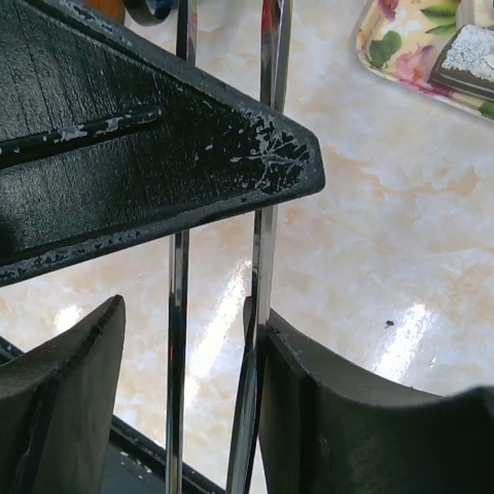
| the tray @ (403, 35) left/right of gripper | Right. |
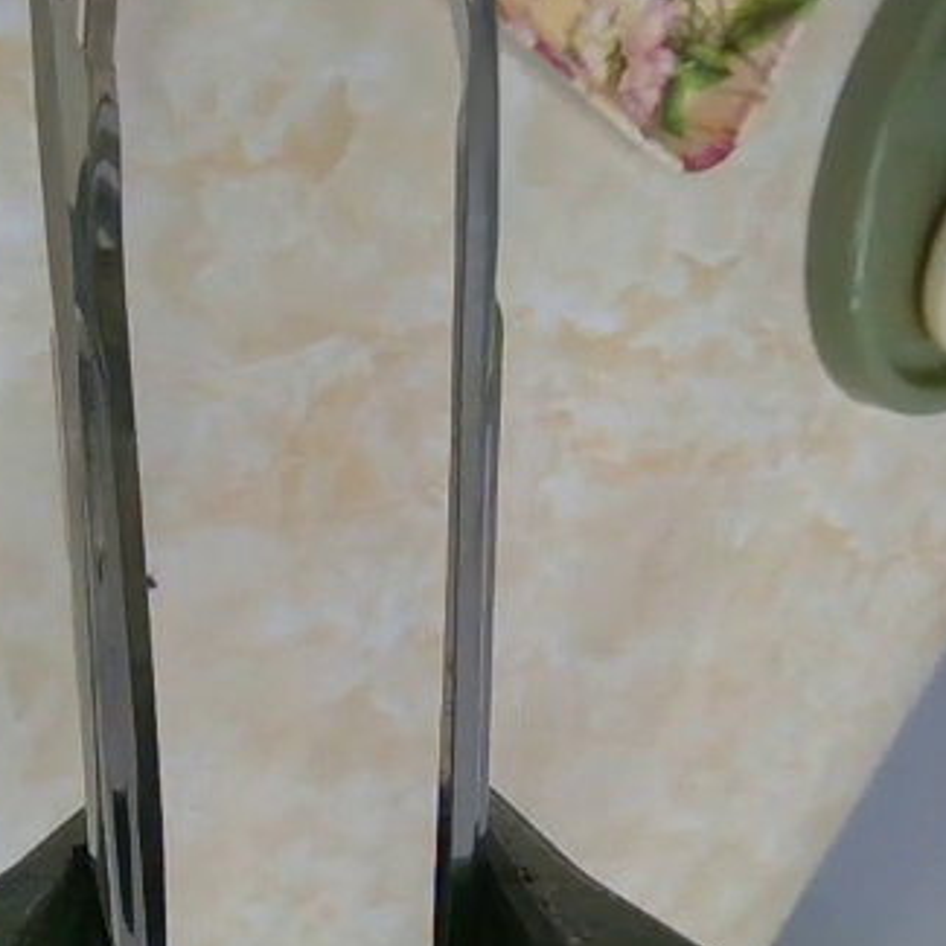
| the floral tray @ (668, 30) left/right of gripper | Right. |
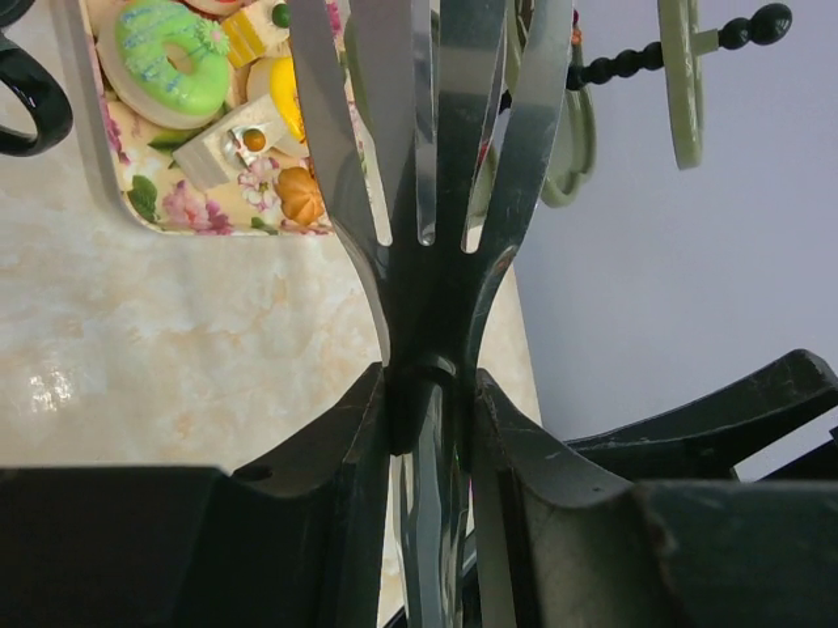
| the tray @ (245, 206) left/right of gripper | Left. |
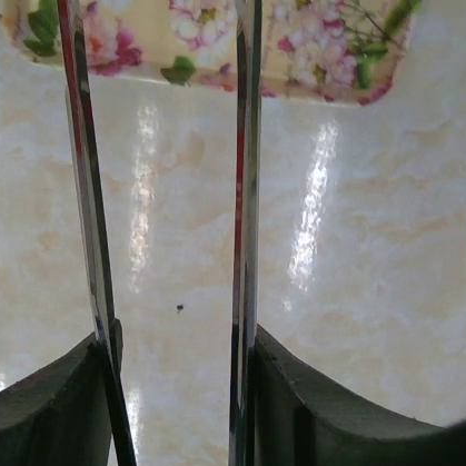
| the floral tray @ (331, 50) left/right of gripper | Right. |
